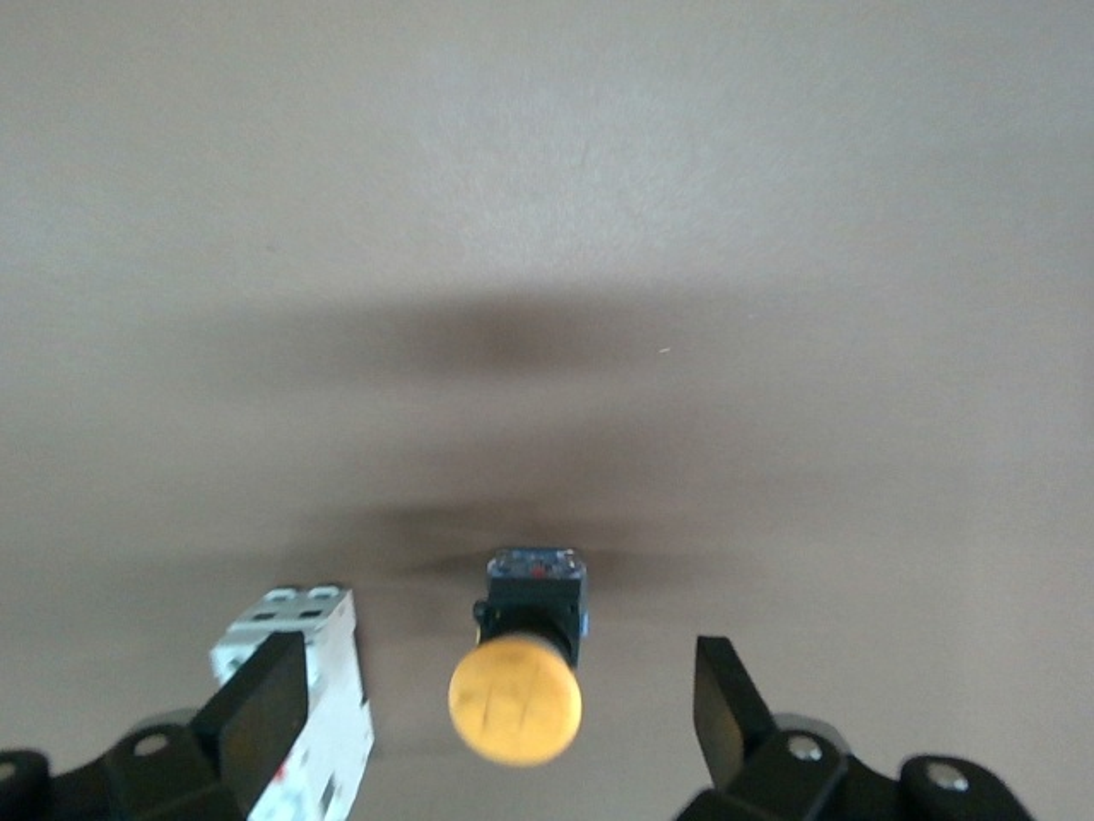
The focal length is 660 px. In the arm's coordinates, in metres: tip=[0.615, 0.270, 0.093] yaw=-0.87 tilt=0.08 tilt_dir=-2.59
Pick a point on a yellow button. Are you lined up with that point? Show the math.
Yellow button: pixel (515, 695)
Spot straight below the gripper: (523, 520)
Error right in the image ≈ 0.001 m
Error up in the image ≈ -0.024 m
Image right, in the arm's axes = (cos(yaw), sin(yaw)) = (cos(-0.87), sin(-0.87)) = (0.645, -0.764)
Image up, in the arm's axes = (-sin(yaw), cos(yaw)) = (0.764, 0.645)
Move = error right × image right + error up × image up = 0.001 × (0.645, -0.764) + (-0.024) × (0.764, 0.645) = (-0.018, -0.016) m
Target = tip + move = (0.615, 0.270) + (-0.018, -0.016) = (0.597, 0.254) m
Distance to move = √((-0.018)² + (-0.016)²) = 0.024 m
Lined up (within 0.02 m)? 0.024 ≥ 0.02, so no
